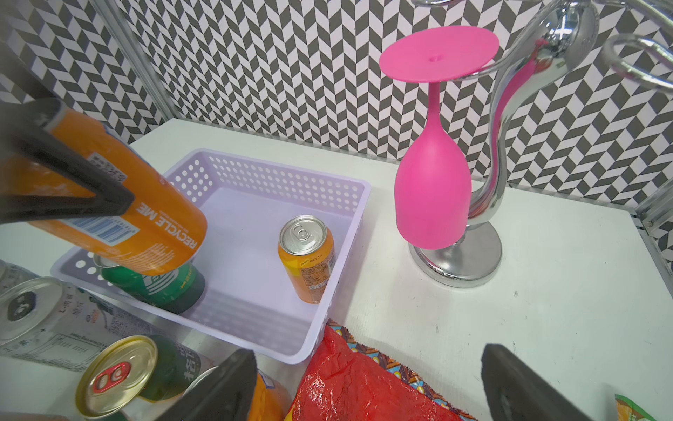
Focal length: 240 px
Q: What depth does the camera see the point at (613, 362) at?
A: Close to 28.9 cm.
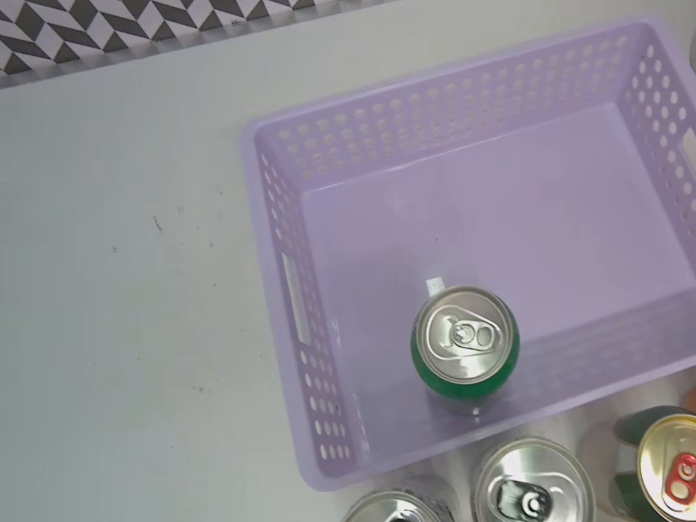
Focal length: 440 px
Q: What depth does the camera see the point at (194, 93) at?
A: Close to 50.1 cm.
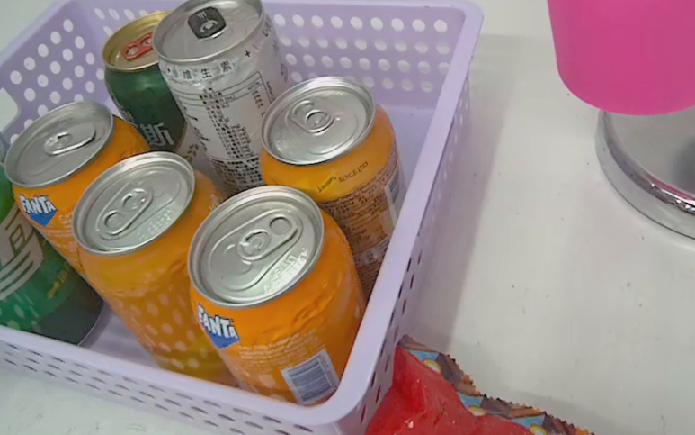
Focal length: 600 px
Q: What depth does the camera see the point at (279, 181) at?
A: Close to 27.3 cm.
